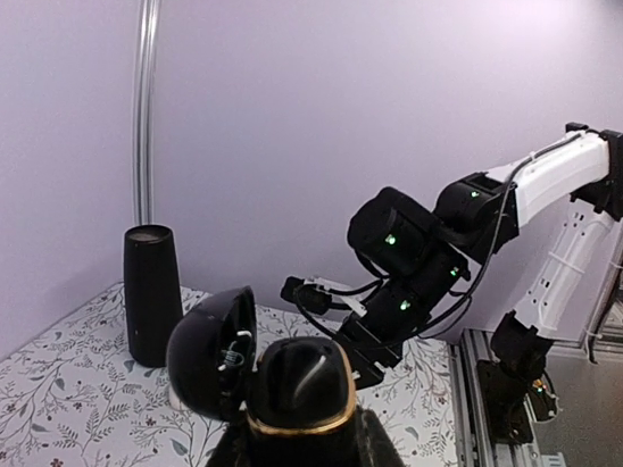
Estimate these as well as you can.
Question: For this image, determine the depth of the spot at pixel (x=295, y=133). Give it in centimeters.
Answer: 70.7 cm.

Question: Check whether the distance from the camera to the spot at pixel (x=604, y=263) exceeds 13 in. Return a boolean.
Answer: True

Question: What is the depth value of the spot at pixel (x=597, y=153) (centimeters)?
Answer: 37.5 cm.

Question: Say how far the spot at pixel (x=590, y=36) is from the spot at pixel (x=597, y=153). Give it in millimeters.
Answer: 334 mm.

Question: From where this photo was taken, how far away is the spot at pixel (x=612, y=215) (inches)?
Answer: 16.2 in.

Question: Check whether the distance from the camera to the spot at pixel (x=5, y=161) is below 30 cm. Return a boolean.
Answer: False

